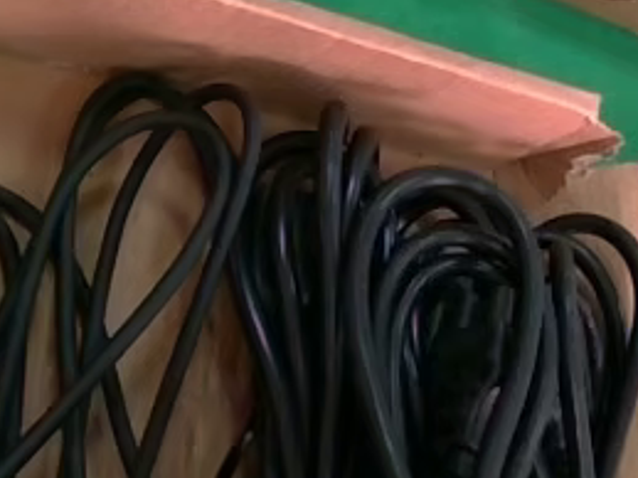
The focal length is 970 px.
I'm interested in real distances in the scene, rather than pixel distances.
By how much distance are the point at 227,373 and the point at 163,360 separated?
1.7 centimetres

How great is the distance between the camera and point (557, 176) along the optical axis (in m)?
0.299

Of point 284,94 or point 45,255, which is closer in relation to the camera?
point 45,255

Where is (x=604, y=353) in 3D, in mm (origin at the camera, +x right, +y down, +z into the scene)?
(81, 32, 271)

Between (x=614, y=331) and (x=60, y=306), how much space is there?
0.152 m

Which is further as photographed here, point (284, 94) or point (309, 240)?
point (284, 94)

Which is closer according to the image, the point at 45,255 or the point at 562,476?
the point at 45,255

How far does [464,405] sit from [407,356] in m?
0.017

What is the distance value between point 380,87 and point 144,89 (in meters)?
0.062

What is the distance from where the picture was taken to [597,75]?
0.355 meters

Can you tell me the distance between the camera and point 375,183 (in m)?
0.260

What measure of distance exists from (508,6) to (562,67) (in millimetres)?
30

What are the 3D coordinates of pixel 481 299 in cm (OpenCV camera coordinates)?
(4.2, 1.5, 24.6)

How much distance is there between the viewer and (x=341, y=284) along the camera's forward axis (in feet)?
0.732

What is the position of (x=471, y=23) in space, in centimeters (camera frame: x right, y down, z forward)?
(5.3, -7.4, 32.9)

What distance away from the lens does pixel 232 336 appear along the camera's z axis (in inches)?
9.71

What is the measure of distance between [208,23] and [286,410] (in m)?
0.092

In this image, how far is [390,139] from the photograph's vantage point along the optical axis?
286 mm

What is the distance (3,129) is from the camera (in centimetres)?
23.6

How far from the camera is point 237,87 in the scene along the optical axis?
0.244 meters

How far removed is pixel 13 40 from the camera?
0.233 metres
